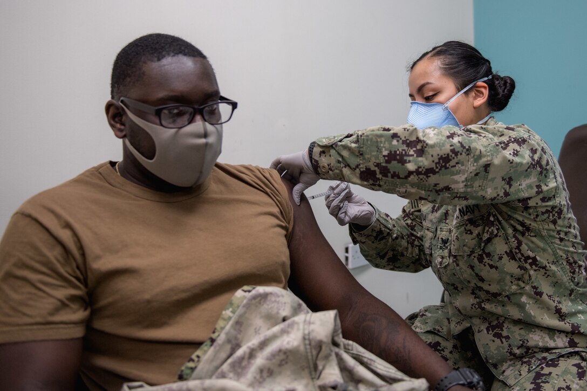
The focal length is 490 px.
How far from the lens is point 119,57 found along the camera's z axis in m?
1.15

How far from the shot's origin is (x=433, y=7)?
2543 millimetres

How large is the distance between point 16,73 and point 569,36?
2393 mm

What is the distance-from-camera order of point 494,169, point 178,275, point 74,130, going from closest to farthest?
point 178,275, point 494,169, point 74,130

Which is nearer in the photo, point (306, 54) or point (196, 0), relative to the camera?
point (196, 0)

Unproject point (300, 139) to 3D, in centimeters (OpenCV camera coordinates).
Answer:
(3, -23, 202)

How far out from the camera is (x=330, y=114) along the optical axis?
83.3 inches

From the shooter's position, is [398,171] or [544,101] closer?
[398,171]

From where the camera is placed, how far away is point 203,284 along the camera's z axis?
1.05 m

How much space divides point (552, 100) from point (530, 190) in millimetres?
1468

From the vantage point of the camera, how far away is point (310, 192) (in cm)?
205

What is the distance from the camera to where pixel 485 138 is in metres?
1.26

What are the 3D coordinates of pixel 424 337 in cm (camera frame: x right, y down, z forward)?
(43, 47, 163)

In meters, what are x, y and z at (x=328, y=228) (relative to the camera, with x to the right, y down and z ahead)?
(0.15, 0.14, 2.13)

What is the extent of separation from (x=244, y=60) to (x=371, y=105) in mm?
716

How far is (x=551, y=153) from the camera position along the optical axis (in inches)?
54.8

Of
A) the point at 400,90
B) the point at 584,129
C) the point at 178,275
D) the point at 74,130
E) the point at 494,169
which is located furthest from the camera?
the point at 400,90

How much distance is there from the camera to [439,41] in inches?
101

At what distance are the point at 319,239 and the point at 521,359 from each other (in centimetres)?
67

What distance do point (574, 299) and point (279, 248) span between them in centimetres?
89

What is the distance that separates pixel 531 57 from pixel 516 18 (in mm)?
226

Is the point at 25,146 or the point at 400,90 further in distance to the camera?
the point at 400,90

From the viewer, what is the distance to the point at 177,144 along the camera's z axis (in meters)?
1.06
